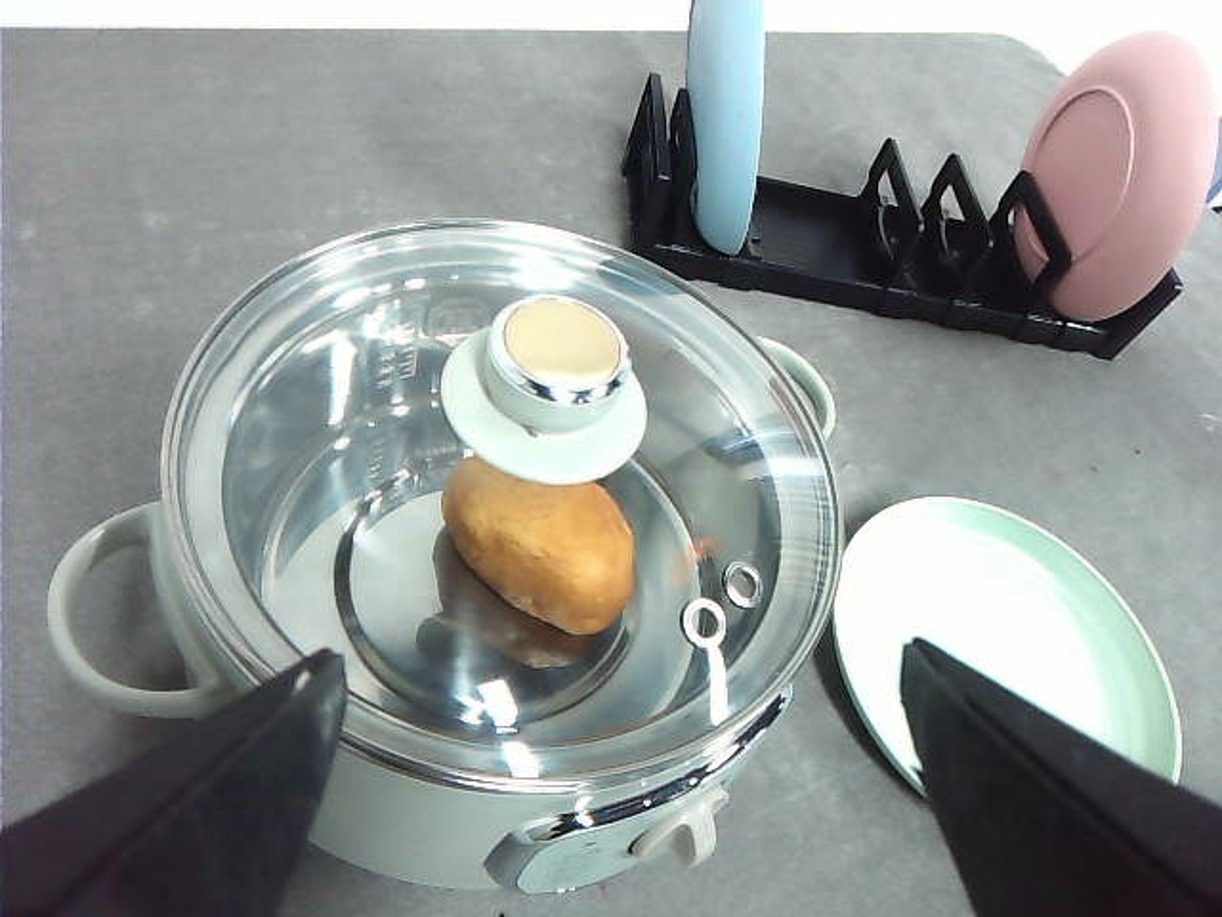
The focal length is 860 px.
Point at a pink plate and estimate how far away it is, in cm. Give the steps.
Position in the image: (1117, 172)
Edges: (1104, 47), (1145, 297)
Apparent size = √((1145 − 1104)² + (297 − 47)²) = 253 px
True size ≈ 17.8 cm
Distance from the camera = focal length × true size / apparent size = 860 × 17.8 / 253 = 60.5 cm
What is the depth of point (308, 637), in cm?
35.2
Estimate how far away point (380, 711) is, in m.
0.258
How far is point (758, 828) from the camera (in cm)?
40.6
